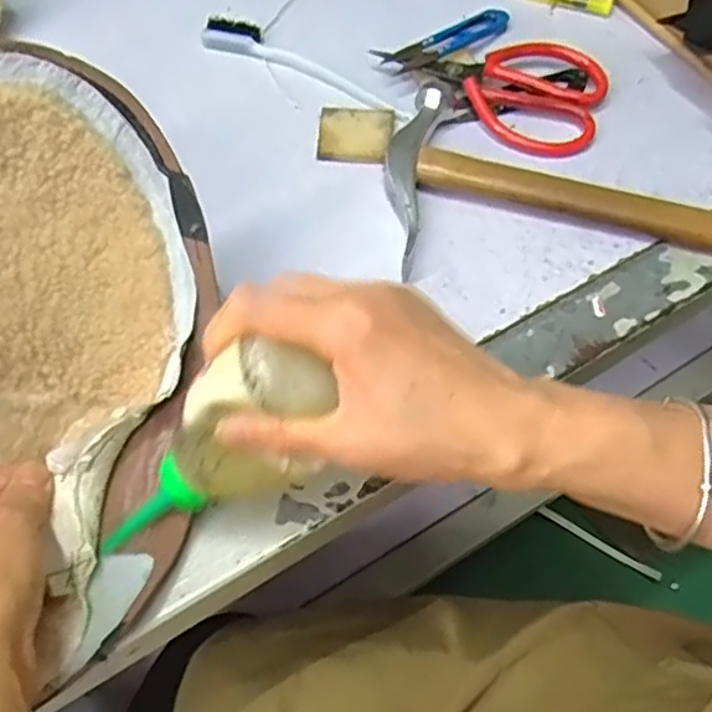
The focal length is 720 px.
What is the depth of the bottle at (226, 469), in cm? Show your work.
Edge pixels: (233, 343), (111, 554)
Physical span ~ 10.3 cm
Span in the image = sqrt((233 - 111)**2 + (554 - 343)**2) = 244 px
Depth = focal length * physical span / span in the image = 720 * 10.3 / 244 = 30.4 cm
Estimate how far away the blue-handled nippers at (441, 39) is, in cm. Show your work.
Edge pixels: (379, 65), (509, 19)
Physical span ~ 9.8 cm
Span in the image = sqrt((509 - 379)**2 + (65 - 19)**2) = 138 px
Depth = focal length * physical span / span in the image = 720 * 9.8 / 138 = 51.1 cm
